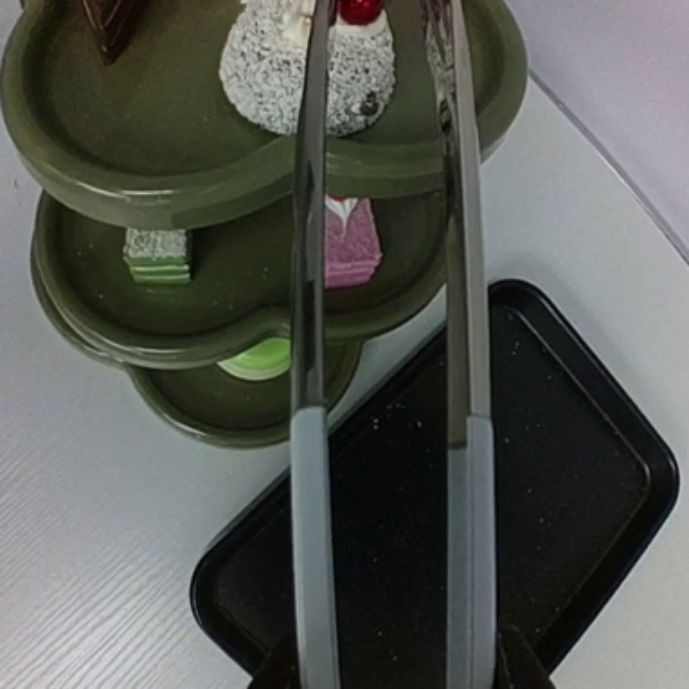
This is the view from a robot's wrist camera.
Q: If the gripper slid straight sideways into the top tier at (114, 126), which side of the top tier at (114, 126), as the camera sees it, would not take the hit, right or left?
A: left
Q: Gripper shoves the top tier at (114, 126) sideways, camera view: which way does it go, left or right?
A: left
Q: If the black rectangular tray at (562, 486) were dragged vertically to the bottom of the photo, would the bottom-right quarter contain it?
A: yes
